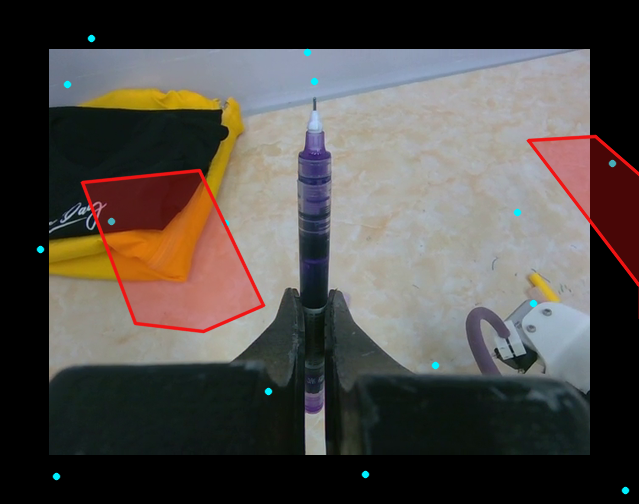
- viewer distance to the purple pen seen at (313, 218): 106 mm
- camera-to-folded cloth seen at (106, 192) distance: 390 mm
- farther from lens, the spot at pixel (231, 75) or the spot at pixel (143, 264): the spot at pixel (231, 75)
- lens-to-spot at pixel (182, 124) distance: 465 mm
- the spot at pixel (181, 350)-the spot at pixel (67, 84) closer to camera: the spot at pixel (181, 350)
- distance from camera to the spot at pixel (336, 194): 496 mm
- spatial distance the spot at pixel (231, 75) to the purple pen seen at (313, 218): 523 mm
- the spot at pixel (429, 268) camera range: 441 mm
